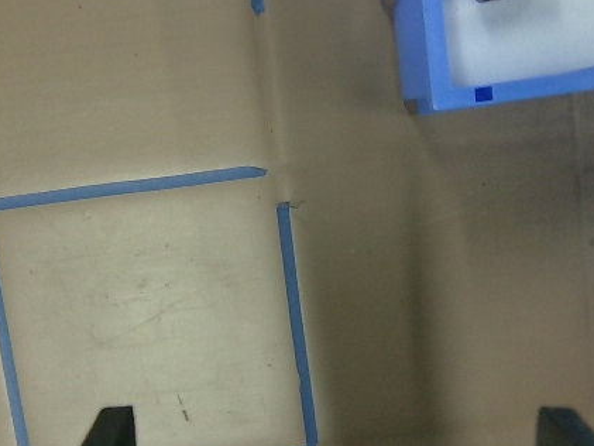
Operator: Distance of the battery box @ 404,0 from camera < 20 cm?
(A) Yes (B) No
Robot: B
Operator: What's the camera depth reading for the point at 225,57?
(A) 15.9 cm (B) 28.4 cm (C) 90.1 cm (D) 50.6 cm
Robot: D
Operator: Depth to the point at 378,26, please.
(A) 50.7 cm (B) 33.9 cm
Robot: A
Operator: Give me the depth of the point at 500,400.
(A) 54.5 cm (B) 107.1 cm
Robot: A
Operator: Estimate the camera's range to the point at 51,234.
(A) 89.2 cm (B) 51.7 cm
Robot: B
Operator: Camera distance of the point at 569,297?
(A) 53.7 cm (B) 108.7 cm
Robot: A
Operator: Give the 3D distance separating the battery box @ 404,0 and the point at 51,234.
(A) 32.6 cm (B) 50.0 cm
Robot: A
